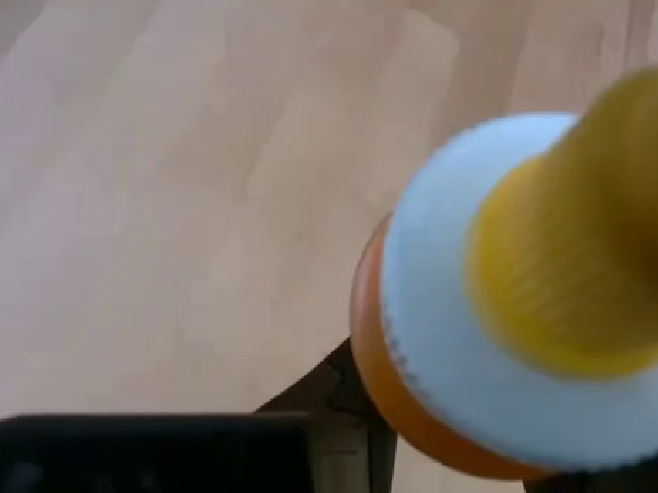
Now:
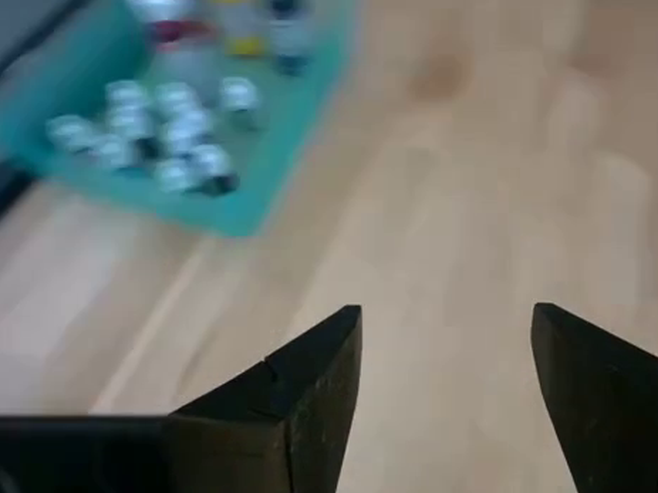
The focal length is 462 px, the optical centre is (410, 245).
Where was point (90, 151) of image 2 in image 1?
out of view
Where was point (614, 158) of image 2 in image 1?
[423, 21]
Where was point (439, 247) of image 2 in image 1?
[168, 100]
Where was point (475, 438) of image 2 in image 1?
[176, 341]
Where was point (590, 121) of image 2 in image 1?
out of view
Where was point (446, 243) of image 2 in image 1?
[180, 95]
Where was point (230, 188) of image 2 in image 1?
out of view
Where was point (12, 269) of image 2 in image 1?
out of view
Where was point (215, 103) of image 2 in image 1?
out of view
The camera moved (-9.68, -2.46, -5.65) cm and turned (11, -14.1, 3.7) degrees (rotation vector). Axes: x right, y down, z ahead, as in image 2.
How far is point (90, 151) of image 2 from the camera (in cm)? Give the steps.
In image 1: out of view, so can't triangulate
Depth ≈ 35.6 cm
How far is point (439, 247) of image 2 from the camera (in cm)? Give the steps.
In image 1: (168, 100)
Lens distortion: small
Corrected for the turn = (168, 100) rotated by (-11, 14.1, -3.7) degrees = (300, 212)
Disparity in x = 300 - 439 = -139 px
Pixels from centre = 300 - 410 = -110 px
Depth = (focal length * move right - pixels from centre * move ahead) / disparity = (462 * (-9.68) - (-110) * (-5.65)) / (-139) = (-4472.16 - 621.5) / (-139) = -5093.66 / (-139) = 36.6 cm
